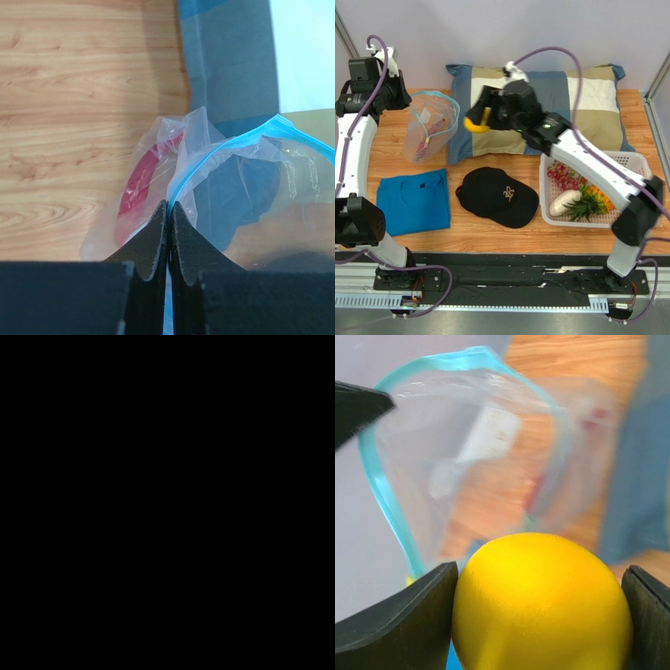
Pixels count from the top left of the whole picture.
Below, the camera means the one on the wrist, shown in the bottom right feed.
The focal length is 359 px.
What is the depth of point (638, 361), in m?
0.485
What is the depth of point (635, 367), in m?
0.486
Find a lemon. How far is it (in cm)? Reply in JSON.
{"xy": [542, 627], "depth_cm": 10.7}
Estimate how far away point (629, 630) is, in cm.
12.1
